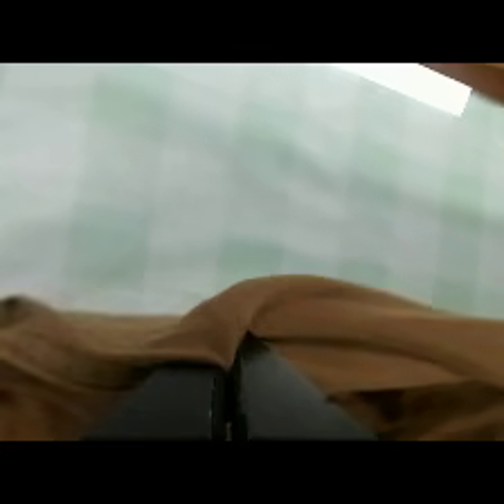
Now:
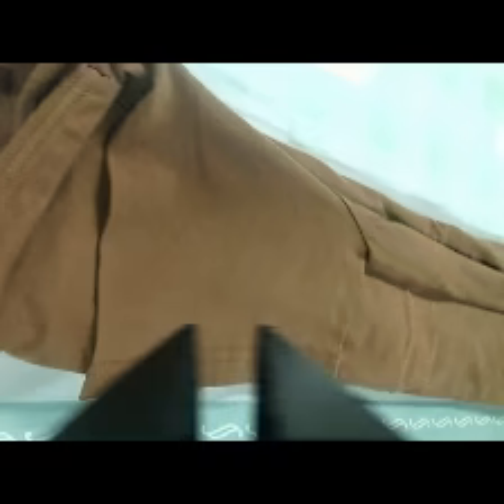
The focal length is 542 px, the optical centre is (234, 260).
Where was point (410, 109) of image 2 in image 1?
[485, 285]
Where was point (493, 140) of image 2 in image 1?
out of view
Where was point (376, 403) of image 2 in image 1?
out of view
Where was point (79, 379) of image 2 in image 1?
out of view
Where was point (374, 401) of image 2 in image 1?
out of view
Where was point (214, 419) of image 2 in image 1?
out of view
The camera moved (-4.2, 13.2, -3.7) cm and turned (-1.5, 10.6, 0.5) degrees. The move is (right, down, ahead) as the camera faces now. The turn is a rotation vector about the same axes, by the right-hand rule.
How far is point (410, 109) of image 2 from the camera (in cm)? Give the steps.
Match in image 1: (485, 285)
Lens distortion: small
Without the rotation = (485, 285) rotated by (1.5, -10.6, -0.5) degrees = (372, 268)
Shift in y = 268 - 109 = 159 px
Pixels from centre = 268 - 260 = 8 px
Depth = (focal length · move down - pixels from centre · move ahead) / shift = (542 · 13.2 - 8 · (-3.7)) / 159 = (7154.4 - (-29.6)) / 159 = 7184 / 159 = 45.2 cm
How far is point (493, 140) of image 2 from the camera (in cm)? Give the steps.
Match in image 1: out of view, so can't triangulate
Estimated depth ≈ 52.3 cm
